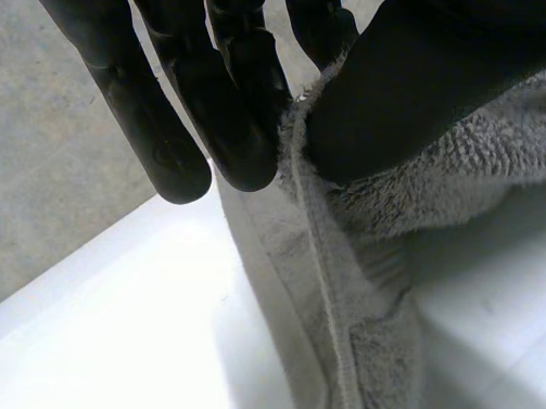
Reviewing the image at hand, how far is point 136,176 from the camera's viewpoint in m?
0.61

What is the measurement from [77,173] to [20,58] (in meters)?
0.16

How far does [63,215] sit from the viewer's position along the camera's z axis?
0.60 m

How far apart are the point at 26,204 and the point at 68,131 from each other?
112 mm

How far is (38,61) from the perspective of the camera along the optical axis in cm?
54.3

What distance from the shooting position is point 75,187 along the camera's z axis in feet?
1.95

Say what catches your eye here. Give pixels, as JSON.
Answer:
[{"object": "towel", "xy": [491, 161]}]

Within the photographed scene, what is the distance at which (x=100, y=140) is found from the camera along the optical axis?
1.931 ft

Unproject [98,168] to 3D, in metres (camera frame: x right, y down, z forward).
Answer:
(-0.239, -0.049, 0.597)

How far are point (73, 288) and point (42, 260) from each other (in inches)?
6.21

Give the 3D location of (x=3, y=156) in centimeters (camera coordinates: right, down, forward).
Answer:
(-34.3, -6.1, 55.9)

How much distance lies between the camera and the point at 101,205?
2.002ft

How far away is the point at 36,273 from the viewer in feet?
1.98

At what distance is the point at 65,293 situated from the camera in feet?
1.57

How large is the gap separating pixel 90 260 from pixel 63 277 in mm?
40
